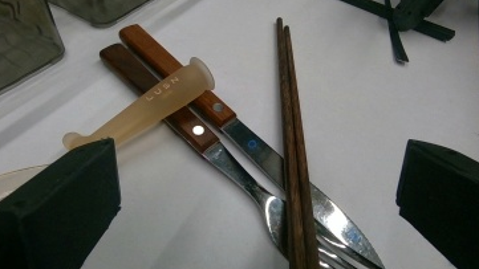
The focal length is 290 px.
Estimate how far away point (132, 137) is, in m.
0.142
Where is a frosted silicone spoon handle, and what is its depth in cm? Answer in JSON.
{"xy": [183, 86], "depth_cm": 14.9}
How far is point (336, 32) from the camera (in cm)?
24.5
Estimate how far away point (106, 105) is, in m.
0.166
